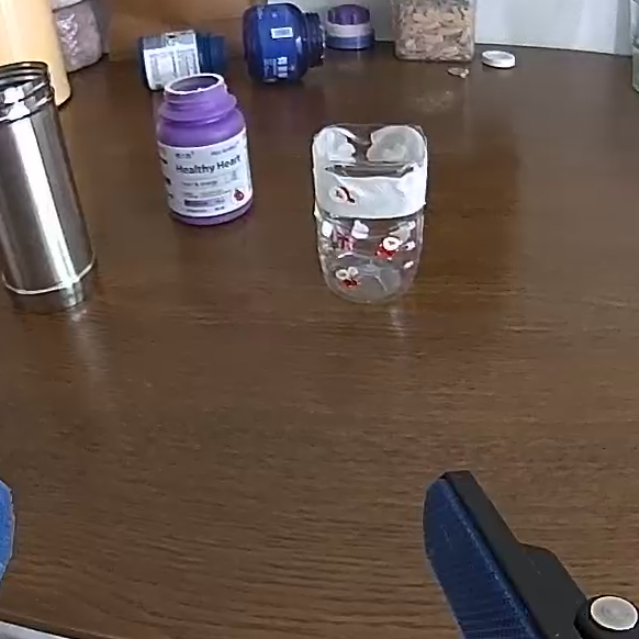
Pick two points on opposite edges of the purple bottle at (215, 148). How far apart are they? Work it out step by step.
Real size: about 6.1 cm
Edge pixels: (158, 154), (246, 145)
Size in pixels = sqrt((246 - 158)^2 + (154 - 145)^2) = 88 px
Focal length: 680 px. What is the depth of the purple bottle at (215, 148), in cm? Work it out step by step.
Depth = focal length * real size / size in pixels = 680 * 6.1 / 88 = 47.1 cm
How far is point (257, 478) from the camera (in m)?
0.30
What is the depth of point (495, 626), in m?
0.08
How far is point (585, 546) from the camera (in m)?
0.24
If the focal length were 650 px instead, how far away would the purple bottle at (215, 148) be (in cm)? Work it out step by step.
Depth = focal length * real size / size in pixels = 650 * 6.1 / 88 = 45.1 cm
